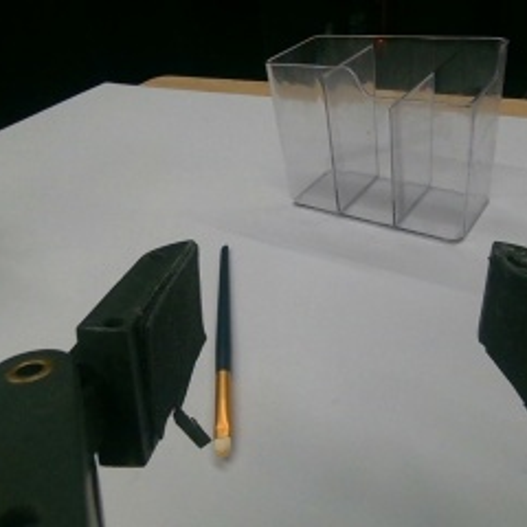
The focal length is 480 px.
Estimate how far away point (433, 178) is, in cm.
26.7
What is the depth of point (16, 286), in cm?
31.5
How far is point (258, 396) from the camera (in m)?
0.222
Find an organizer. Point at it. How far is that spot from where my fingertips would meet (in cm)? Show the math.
Where the fingertips would meet: at (342, 291), depth ≈ 11.2 cm
Organizer: at (387, 99), depth ≈ 25.4 cm
Ahead = object depth - fingertip depth = 25.4 - 11.2 = 14.2 cm
Right of the fingertips ≈ 3.5 cm
Down from the fingertips ≈ -9.3 cm
Total distance = √(ahead² + right² + down²) = √(14.2² + 3.5² + (-9.3)²) = 17.3 cm
